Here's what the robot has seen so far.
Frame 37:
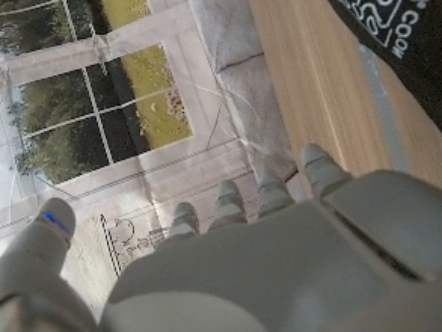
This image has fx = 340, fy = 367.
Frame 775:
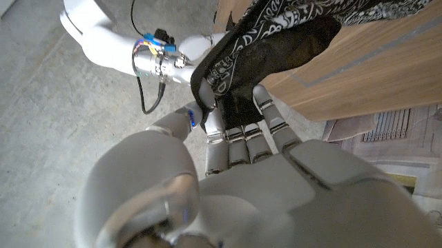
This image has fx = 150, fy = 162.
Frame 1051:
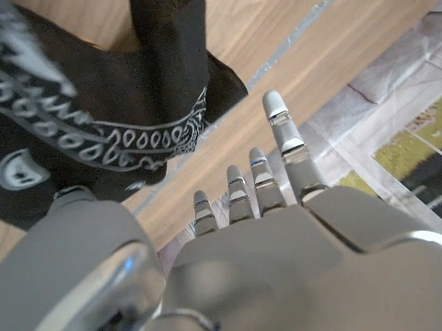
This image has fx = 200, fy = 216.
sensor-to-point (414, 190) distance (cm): 39.6
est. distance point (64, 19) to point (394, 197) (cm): 55.1
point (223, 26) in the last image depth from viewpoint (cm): 22.7
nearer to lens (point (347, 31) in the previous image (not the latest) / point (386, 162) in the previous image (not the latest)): point (347, 31) in the previous image (not the latest)
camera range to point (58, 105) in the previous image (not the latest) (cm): 66.2
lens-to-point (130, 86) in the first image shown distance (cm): 48.9
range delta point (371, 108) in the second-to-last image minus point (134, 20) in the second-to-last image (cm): -18.8
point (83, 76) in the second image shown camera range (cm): 68.8
